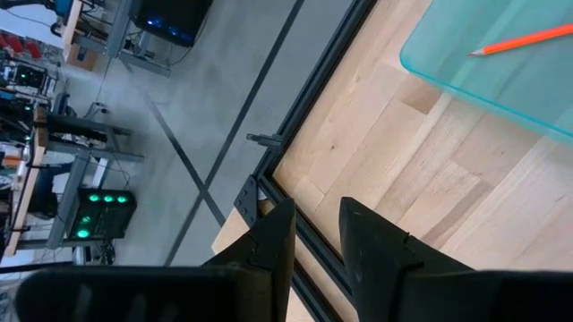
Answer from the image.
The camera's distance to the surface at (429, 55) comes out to 12 inches.
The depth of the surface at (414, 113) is 13 inches.
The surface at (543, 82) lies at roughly 10 inches from the camera.
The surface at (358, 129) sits 14 inches from the camera.
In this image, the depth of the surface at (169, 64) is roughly 117 inches.
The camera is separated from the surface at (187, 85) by 104 inches.
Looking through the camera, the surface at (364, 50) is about 15 inches away.
